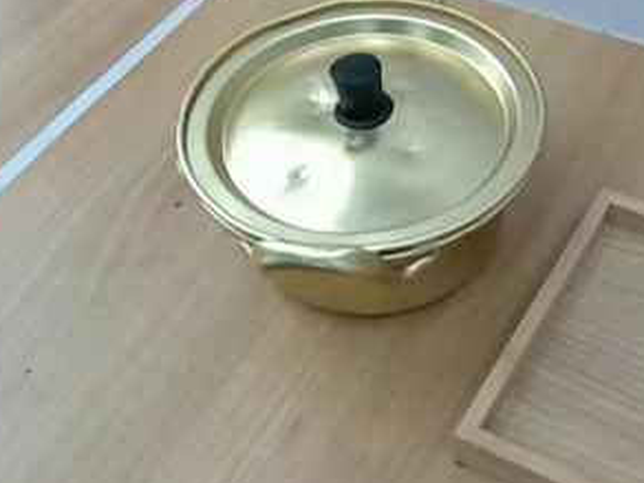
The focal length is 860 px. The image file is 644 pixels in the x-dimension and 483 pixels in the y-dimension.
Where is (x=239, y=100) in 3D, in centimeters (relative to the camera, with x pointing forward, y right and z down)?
(43.8, -3.8, -6.7)

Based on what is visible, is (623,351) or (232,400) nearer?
(623,351)

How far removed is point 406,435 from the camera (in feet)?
1.239

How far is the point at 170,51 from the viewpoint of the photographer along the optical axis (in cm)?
58.8

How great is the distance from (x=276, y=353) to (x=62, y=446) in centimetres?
10.4

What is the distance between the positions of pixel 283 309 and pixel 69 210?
5.77 inches

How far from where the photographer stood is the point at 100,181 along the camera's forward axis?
0.518 meters

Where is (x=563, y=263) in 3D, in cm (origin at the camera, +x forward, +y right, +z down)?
(39.6, 11.4, 1.0)

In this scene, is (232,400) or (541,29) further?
(541,29)

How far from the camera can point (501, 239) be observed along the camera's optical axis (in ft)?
1.455

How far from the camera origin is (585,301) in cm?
39.8

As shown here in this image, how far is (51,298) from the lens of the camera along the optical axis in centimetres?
46.6

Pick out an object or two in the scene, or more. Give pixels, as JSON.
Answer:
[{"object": "pot", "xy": [384, 290]}]

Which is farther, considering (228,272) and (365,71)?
(228,272)

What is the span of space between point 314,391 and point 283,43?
17.7 cm

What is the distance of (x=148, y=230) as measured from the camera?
48.6 cm

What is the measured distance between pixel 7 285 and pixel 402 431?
0.747ft

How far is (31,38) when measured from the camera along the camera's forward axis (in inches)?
24.37
